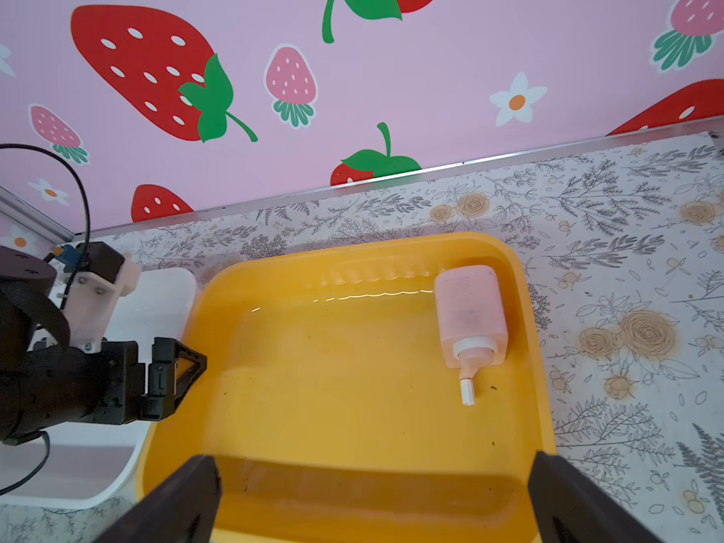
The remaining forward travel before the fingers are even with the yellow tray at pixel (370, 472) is 14.4 centimeters.
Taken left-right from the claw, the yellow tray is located 0.4 centimeters left.
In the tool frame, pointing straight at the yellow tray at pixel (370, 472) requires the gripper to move down.
